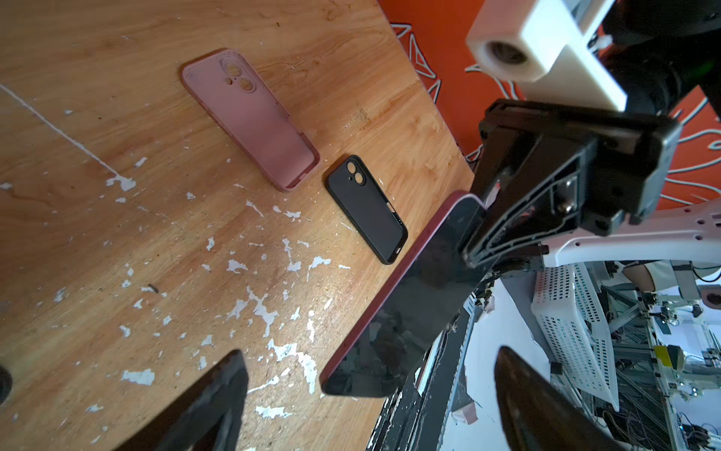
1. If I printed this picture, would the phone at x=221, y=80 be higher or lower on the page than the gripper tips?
Higher.
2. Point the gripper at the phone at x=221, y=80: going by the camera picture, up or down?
Up.
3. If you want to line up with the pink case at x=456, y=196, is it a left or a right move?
Right.
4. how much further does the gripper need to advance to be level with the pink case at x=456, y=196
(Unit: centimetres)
Approx. 6.9 cm.
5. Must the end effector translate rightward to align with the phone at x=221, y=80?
Nope.
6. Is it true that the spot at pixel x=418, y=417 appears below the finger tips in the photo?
Yep.
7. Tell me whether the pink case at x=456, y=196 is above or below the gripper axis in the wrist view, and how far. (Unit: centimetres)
Up 3.4 cm.
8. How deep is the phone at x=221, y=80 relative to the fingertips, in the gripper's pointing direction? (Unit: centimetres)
Approx. 24.7 cm.
